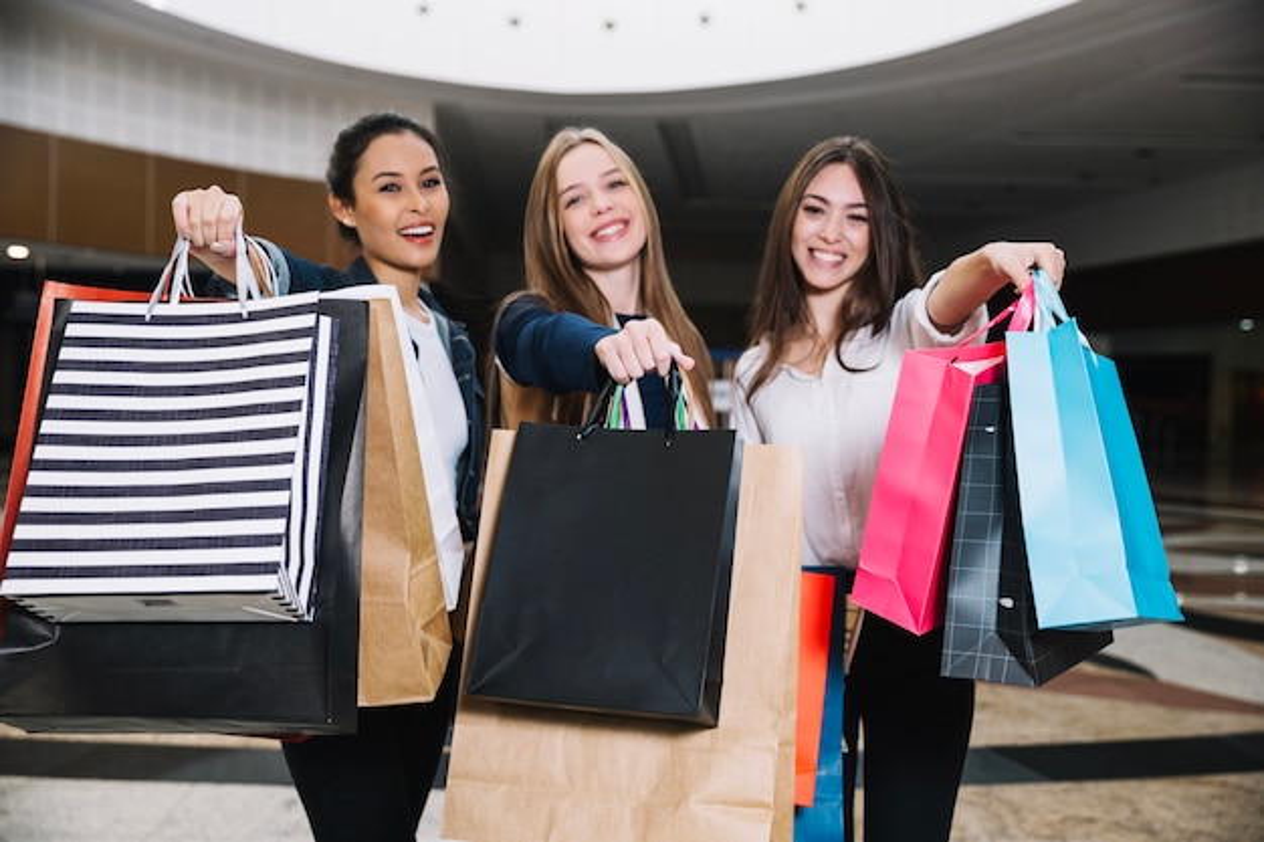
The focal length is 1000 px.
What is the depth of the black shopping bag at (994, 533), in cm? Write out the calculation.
Edge pixels: (1003, 381), (984, 682)
Real span ~ 35.2 cm
Apparent span = sqrt((1003 - 984)**2 + (682 - 381)**2) = 302 px
Distance from the camera = focal length * real span / apparent span = 1000 * 35.2 / 302 = 116.6 cm
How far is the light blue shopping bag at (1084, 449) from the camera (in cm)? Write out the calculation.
Edge pixels: (1032, 273), (1120, 625)
Real span ~ 41.0 cm
Apparent span = sqrt((1120 - 1032)**2 + (625 - 273)**2) = 363 px
Distance from the camera = focal length * real span / apparent span = 1000 * 41.0 / 363 = 112.9 cm
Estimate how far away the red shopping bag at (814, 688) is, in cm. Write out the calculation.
Edge pixels: (819, 572), (798, 807)
Real span ~ 32.6 cm
Apparent span = sqrt((819 - 798)**2 + (807 - 572)**2) = 236 px
Distance from the camera = focal length * real span / apparent span = 1000 * 32.6 / 236 = 138.1 cm
